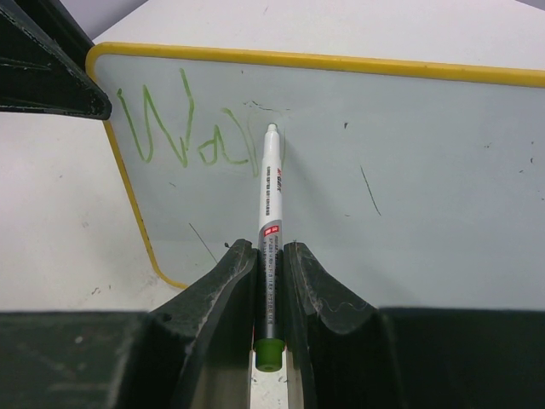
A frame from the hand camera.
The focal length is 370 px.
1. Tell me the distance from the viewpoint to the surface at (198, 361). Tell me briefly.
The surface at (198, 361) sits 47 mm from the camera.
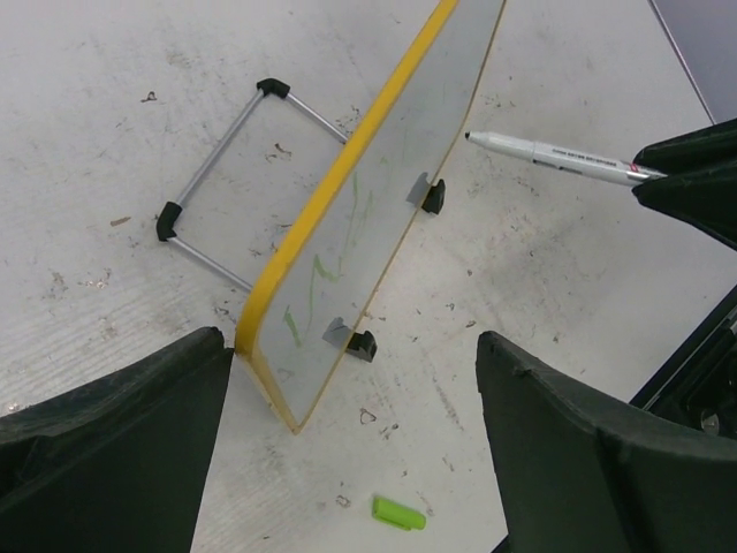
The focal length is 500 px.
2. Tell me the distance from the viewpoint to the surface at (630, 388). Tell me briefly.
The surface at (630, 388) sits 492 mm from the camera.
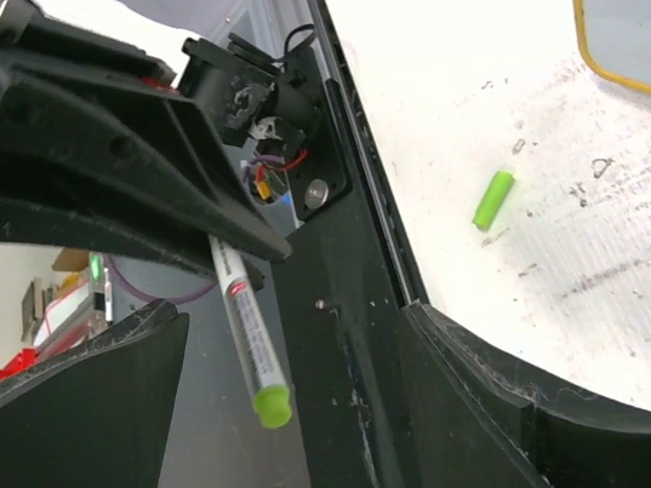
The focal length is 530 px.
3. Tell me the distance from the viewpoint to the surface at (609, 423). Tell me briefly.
The surface at (609, 423) sits 61 mm from the camera.
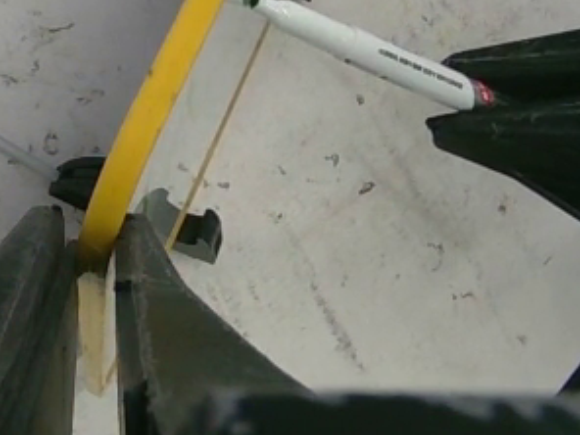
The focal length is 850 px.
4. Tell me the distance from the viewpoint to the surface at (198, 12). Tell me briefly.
The surface at (198, 12) sits 135 mm from the camera.
